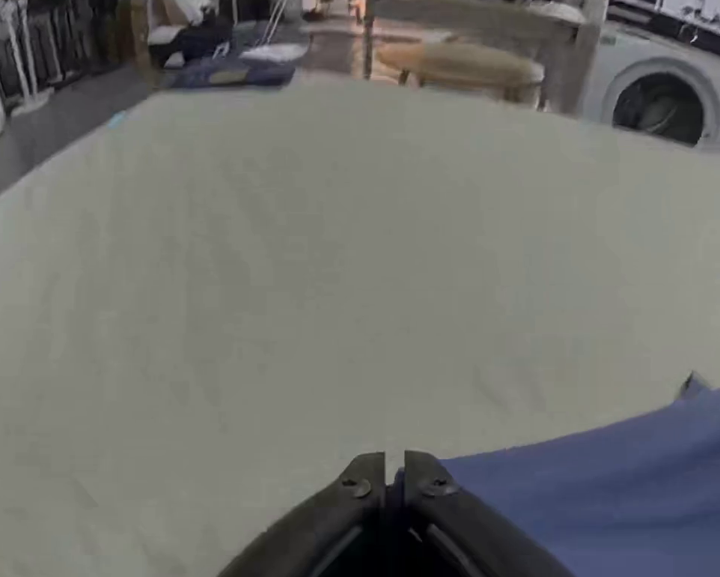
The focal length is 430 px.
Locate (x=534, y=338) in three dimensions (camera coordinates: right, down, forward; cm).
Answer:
(16.5, 4.9, 38.2)

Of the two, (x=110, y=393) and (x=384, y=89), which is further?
(x=384, y=89)

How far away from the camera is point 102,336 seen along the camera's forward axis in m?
0.37

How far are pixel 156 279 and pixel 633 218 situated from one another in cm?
63.6

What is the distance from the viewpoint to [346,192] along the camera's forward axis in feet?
1.80

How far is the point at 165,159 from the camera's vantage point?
0.61 metres

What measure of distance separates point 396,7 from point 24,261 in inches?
57.22

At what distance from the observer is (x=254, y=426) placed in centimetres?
31.7

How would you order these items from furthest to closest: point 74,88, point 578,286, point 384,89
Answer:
1. point 74,88
2. point 384,89
3. point 578,286

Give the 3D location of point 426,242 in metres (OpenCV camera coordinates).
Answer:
(0.075, -0.052, 0.480)

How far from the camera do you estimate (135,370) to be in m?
0.34

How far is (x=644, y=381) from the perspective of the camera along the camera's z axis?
34.0cm

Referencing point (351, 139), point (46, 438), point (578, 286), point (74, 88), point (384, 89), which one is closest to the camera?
point (46, 438)

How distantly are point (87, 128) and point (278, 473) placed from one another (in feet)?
9.73

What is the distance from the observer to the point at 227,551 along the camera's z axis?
0.25 meters

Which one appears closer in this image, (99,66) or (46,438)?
(46,438)

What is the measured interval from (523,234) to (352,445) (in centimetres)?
33.6

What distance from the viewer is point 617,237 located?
499mm

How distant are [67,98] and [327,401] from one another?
4029 millimetres

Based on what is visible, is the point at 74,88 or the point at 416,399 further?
the point at 74,88

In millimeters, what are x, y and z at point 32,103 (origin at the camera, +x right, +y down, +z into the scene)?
(-2934, -1574, 2827)

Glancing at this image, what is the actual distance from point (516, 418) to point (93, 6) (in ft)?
16.10

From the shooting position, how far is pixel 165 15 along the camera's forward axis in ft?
12.45
